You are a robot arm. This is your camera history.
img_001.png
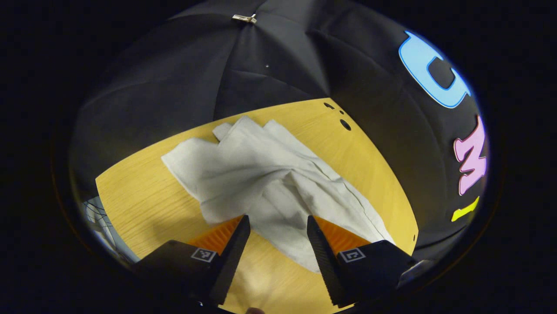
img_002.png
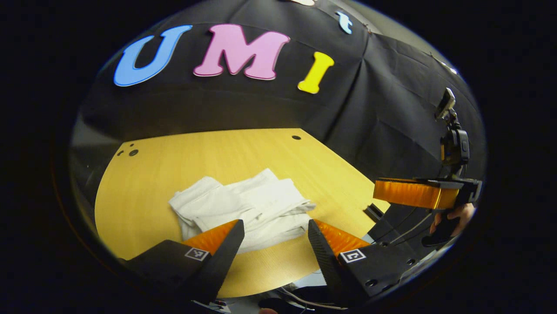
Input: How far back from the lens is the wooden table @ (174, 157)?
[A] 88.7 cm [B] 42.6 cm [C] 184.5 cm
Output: [B] 42.6 cm
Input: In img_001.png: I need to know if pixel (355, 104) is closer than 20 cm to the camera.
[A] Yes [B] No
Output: [B] No
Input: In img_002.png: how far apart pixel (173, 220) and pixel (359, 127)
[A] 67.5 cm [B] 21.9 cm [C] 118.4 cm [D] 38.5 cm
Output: [C] 118.4 cm
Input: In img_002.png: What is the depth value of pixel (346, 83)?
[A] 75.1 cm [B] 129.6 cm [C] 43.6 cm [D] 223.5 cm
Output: [A] 75.1 cm
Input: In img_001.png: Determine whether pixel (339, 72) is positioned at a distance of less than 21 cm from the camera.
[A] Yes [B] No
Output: [B] No
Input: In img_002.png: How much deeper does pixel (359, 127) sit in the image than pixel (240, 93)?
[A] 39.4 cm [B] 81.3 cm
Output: [A] 39.4 cm
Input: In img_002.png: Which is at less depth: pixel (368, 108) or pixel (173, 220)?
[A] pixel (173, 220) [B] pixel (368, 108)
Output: [A] pixel (173, 220)
